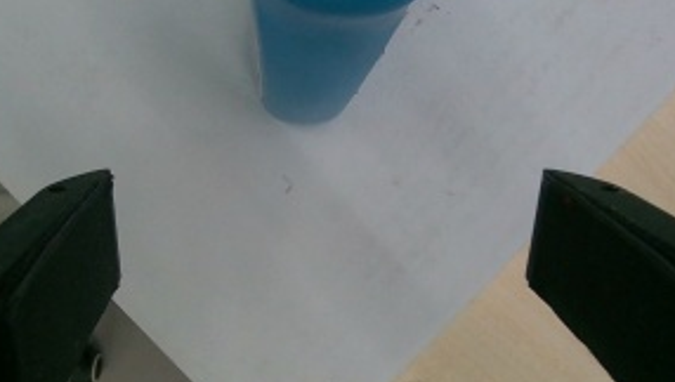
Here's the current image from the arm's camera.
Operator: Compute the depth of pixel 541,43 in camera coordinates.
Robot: 273 mm
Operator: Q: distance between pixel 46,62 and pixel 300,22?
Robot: 189 mm
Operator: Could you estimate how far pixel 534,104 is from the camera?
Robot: 273 mm
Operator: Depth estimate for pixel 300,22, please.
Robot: 113 mm
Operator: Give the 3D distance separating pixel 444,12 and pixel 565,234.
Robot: 200 mm
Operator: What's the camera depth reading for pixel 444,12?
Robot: 267 mm
